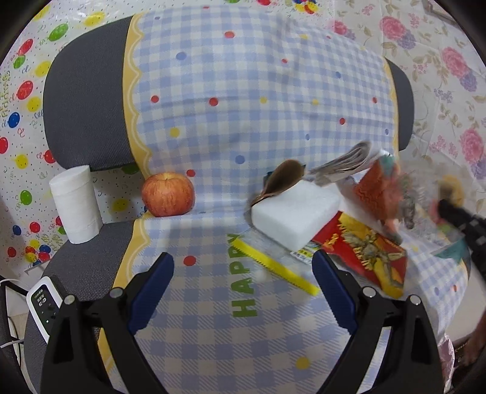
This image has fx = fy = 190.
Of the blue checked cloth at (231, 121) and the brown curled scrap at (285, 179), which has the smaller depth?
The brown curled scrap is closer.
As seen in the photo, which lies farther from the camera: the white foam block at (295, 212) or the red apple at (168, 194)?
The red apple.
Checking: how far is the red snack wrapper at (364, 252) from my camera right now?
Around 18.2 cm.
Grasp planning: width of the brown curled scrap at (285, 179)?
I'd put it at 2.4 cm.
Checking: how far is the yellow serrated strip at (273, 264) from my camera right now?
I'd estimate 18.6 cm.
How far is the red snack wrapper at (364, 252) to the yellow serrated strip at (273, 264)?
approx 11.2 cm
